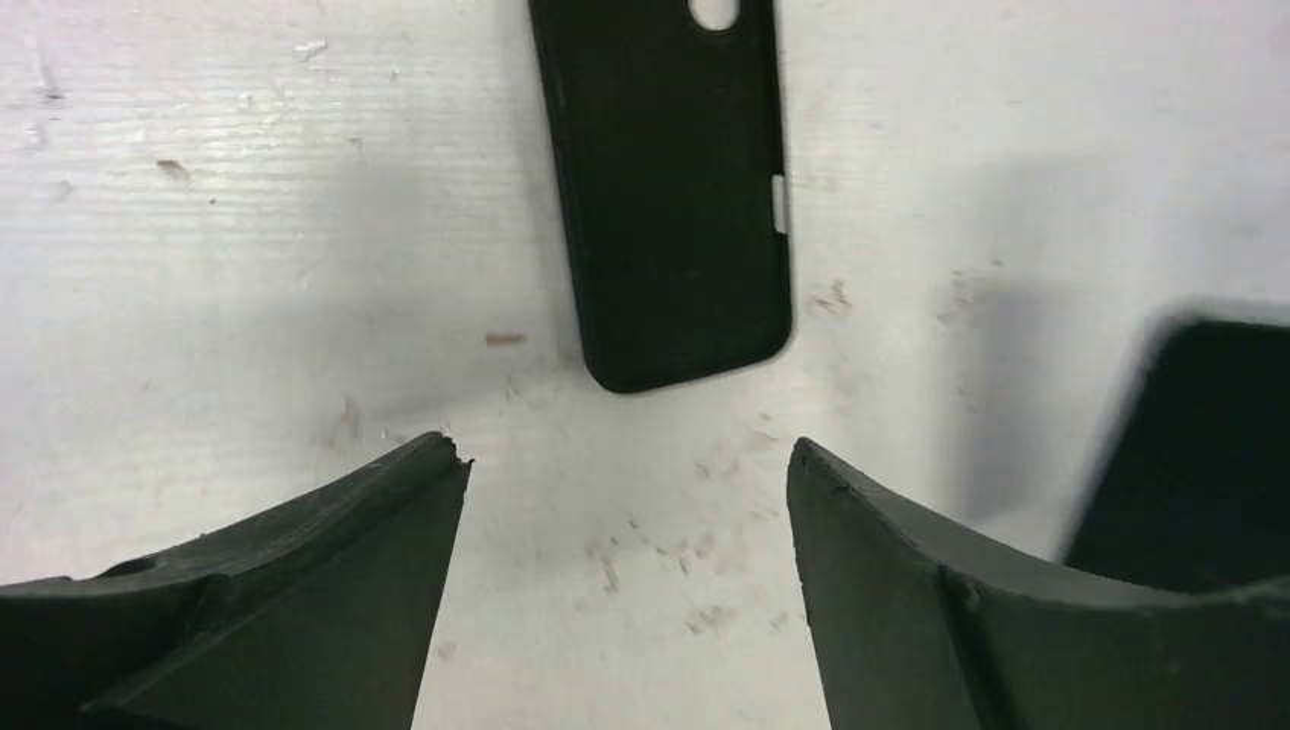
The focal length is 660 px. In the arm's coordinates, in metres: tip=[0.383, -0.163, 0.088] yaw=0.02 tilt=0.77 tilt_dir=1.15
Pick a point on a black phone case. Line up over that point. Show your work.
Black phone case: pixel (660, 87)
Where the gripper would land: (543, 383)
Gap right in the image ~ 0.037 m
Gap up in the image ~ 0.092 m
Image right, in the arm's axes = (cos(yaw), sin(yaw)) = (cos(0.02), sin(0.02)) = (1.000, 0.020)
Image up, in the arm's axes = (-sin(yaw), cos(yaw)) = (-0.020, 1.000)
Move = gap right * image right + gap up * image up = 0.037 * (1.000, 0.020) + 0.092 * (-0.020, 1.000) = (0.035, 0.093) m
Target = tip + move = (0.383, -0.163) + (0.035, 0.093) = (0.418, -0.070) m
Length of the move = sqrt(0.035**2 + 0.093**2) = 0.099 m
Lined up before the move (within 0.02 m)? 0.099 >= 0.02, so no
